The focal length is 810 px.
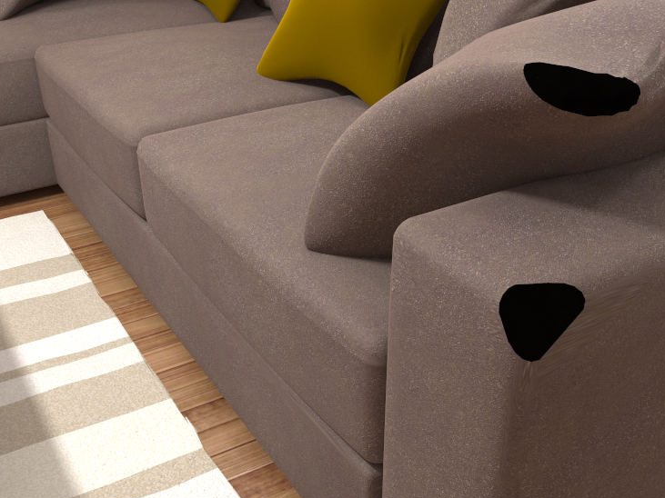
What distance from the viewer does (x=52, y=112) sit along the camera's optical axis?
8.48 feet

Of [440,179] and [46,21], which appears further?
[46,21]

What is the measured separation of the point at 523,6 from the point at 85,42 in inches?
66.0

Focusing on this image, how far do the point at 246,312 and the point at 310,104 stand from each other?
29.6 inches

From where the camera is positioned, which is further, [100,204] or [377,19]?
[100,204]

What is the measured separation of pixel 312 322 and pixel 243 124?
0.80m

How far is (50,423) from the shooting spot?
181cm

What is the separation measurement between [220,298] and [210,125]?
0.51 metres

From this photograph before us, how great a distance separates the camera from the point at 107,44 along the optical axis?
8.48 feet

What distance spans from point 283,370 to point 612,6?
773 mm

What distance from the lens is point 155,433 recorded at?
5.84 feet

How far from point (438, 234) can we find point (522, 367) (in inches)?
7.6

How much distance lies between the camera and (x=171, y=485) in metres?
1.64

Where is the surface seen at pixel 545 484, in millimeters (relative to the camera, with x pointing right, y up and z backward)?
(259, -288, -989)

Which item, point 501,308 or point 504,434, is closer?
point 504,434

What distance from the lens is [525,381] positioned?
0.89 meters

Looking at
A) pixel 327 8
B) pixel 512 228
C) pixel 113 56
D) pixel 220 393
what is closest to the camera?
pixel 512 228

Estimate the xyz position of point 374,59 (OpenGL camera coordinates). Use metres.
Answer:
(0.10, 0.45, -1.93)

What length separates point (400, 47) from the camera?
1933mm

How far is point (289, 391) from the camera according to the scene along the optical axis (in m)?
1.45

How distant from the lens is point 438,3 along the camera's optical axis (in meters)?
1.92

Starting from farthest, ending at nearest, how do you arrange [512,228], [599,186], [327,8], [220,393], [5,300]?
[5,300], [327,8], [220,393], [599,186], [512,228]

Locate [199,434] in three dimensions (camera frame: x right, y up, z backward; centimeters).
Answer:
(-30, -42, -178)
